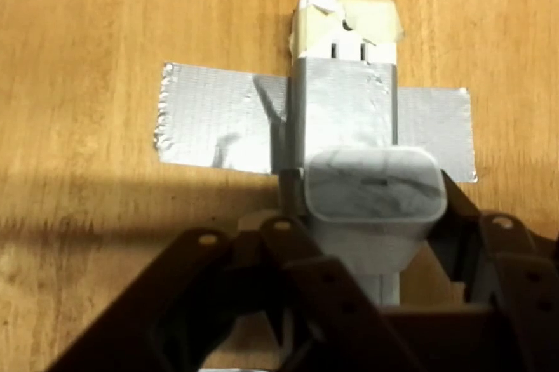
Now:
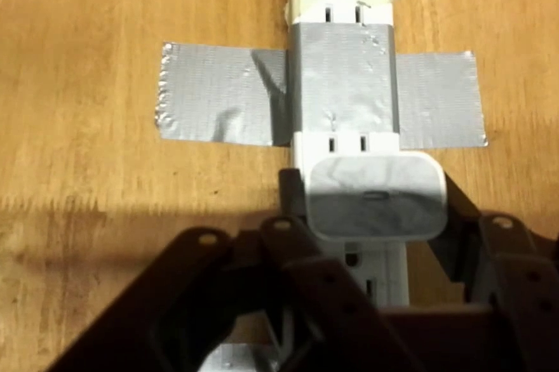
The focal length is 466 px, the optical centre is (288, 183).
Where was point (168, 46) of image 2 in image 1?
[168, 67]
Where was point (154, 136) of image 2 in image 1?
[152, 159]
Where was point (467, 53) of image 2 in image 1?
[462, 89]
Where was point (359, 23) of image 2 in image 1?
[364, 61]
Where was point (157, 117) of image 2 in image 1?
[156, 140]
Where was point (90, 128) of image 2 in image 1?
[86, 148]
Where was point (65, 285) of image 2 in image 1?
[58, 307]
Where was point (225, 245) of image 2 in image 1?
on the gripper
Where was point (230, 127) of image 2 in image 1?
[230, 153]
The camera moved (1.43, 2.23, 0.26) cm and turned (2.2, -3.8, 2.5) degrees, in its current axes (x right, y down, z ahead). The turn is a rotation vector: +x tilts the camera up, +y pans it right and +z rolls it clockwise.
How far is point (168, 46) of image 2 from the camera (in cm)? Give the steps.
In image 1: (168, 67)
Lens distortion: small
Corrected for the turn = (168, 67) rotated by (-2.2, 3.8, -2.5) degrees = (197, 92)
Parallax in y = 92 - 46 = 46 px
Pixels from centre = 92 - 183 = -91 px
Depth = (focal length * move down - pixels from centre * move ahead) / parallax = (466 * 2.23 - (-91) * 0.26) / 46 = (1039.18 - (-23.66)) / 46 = 1062.84 / 46 = 23.1 cm
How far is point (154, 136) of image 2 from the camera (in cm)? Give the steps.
In image 1: (152, 159)
Lens distortion: small
Corrected for the turn = (152, 159) rotated by (-2.2, 3.8, -2.5) degrees = (185, 182)
Parallax in y = 182 - 136 = 46 px
Pixels from centre = 182 - 183 = -1 px
Depth = (focal length * move down - pixels from centre * move ahead) / parallax = (466 * 2.23 - (-1) * 0.26) / 46 = (1039.18 - (-0.26)) / 46 = 1039.44 / 46 = 22.6 cm
